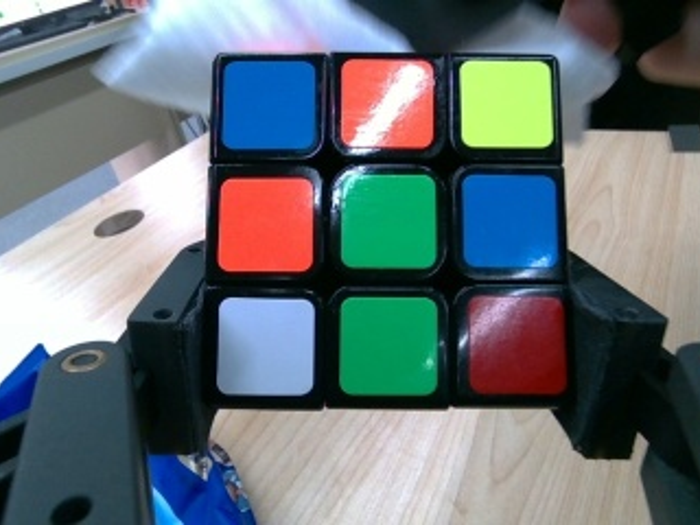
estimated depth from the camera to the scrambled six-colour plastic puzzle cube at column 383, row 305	80 mm
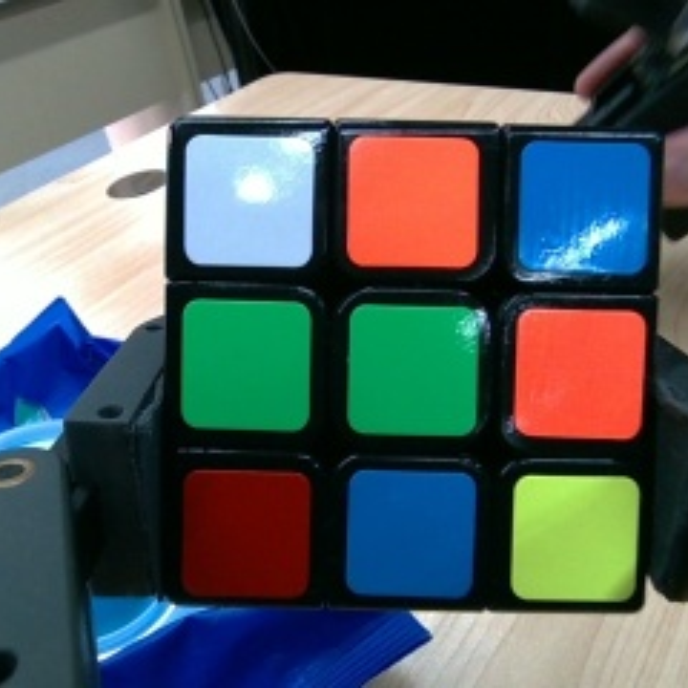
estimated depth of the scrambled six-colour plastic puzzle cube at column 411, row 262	79 mm
